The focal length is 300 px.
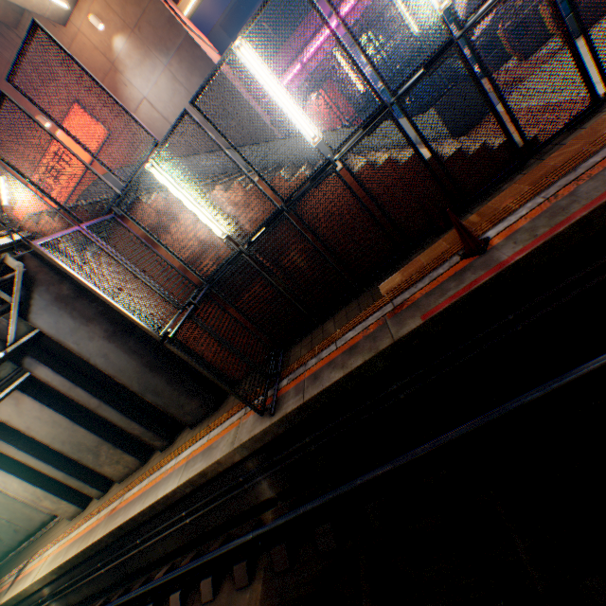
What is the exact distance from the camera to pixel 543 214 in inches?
173

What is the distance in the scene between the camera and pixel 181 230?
261 inches

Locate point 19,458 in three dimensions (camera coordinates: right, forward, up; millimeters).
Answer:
(-9089, 9711, -4992)

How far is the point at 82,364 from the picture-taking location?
8242 mm

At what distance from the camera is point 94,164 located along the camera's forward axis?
1391cm

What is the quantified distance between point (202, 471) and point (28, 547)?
45.1 feet

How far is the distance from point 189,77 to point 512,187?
12859mm

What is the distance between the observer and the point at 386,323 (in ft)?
17.6

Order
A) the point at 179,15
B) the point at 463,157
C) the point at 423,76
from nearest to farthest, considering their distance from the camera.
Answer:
the point at 423,76, the point at 463,157, the point at 179,15

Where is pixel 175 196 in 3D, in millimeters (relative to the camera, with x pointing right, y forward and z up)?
(-2648, 6301, 2215)

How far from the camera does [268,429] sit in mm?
5945

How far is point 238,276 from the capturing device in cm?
709

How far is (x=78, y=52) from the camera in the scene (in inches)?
472

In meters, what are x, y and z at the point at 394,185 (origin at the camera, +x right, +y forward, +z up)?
(1.74, 5.79, 2.25)

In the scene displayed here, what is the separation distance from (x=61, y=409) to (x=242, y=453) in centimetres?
621

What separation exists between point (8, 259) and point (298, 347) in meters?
6.20

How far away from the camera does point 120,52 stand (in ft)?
39.2

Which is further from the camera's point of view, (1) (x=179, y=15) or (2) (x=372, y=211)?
(1) (x=179, y=15)

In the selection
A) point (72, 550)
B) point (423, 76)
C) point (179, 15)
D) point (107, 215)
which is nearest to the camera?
point (423, 76)

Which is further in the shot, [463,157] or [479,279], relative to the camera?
[463,157]

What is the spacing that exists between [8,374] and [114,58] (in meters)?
12.3

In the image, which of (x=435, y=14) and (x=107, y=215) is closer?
(x=435, y=14)

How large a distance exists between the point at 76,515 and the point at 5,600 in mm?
3193
